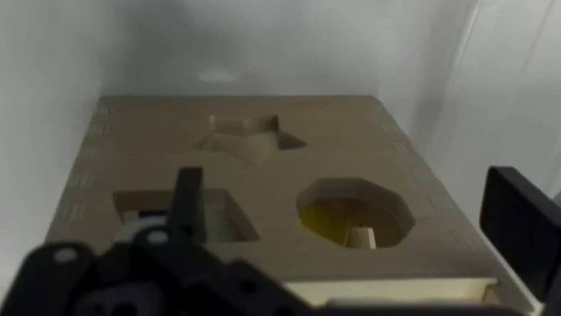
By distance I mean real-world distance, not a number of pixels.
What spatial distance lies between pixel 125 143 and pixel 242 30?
76mm

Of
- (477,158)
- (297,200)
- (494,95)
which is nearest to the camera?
(297,200)

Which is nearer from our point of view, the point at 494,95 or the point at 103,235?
the point at 103,235

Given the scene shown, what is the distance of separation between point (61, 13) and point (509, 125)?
23.4 centimetres

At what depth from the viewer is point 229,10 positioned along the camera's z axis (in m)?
0.23

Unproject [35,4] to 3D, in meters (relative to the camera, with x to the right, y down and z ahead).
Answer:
(-0.105, -0.066, 0.213)

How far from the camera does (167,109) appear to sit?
0.763ft

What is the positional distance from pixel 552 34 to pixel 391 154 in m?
0.12

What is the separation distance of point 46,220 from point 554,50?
10.89 inches

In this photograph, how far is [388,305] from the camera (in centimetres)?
10.0

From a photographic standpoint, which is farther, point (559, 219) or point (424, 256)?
point (424, 256)

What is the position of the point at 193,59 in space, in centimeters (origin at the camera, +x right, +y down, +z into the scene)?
(-4.1, -4.6, 23.8)

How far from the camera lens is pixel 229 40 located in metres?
0.24

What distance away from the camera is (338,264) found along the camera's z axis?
14.8 cm

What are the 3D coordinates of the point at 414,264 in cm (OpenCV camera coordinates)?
(3.7, 3.0, 15.1)

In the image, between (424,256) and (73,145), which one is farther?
(73,145)

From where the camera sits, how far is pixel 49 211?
27.0cm

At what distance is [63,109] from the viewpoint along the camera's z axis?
24.0 centimetres

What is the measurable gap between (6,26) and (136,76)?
59 millimetres

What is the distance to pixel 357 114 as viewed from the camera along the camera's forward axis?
0.24 m

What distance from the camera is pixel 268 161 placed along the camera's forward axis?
19.6cm

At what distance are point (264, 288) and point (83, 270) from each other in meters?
0.04

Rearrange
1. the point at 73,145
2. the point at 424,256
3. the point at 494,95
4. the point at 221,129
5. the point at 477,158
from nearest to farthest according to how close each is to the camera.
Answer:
1. the point at 424,256
2. the point at 221,129
3. the point at 73,145
4. the point at 494,95
5. the point at 477,158
